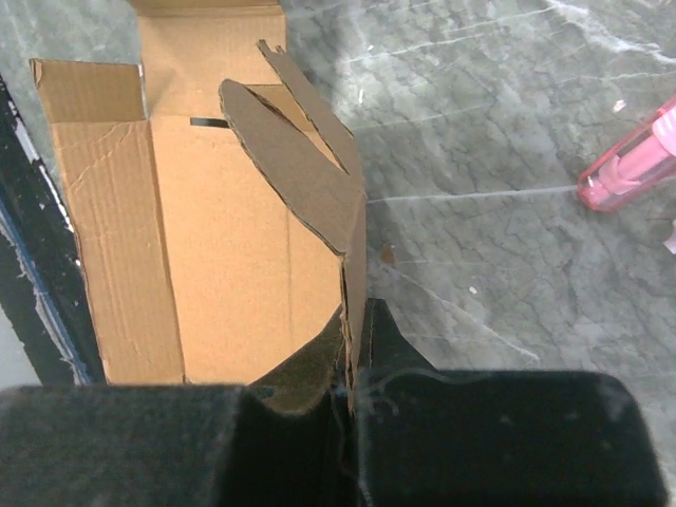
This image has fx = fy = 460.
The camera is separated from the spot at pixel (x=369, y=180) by 10 inches.
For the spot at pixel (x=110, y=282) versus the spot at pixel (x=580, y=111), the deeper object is the spot at pixel (x=110, y=282).
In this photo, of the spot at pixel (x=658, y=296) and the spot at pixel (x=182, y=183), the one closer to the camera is the spot at pixel (x=658, y=296).
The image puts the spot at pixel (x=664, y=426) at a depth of 8 inches.
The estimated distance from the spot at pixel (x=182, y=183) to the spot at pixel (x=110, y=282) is 3 inches.
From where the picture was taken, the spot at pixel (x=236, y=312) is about 11 inches away.
